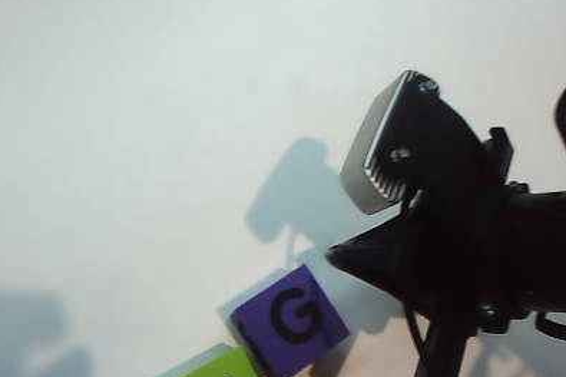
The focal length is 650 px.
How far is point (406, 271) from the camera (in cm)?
31.0
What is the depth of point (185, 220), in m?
0.437
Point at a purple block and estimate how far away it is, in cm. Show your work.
Pixel: (290, 324)
Edge pixels: (251, 350), (328, 299)
Span in the image = √((328 - 251)² + (350 - 299)²) = 92 px
Actual span ≈ 5.3 cm
Distance from the camera = focal length · actual span / span in the image = 650 · 5.3 / 92 = 37.4 cm
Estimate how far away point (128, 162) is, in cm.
44.2
